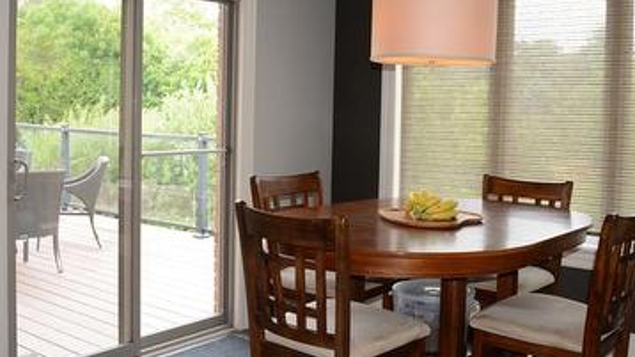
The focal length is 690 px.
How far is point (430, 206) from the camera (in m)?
2.662
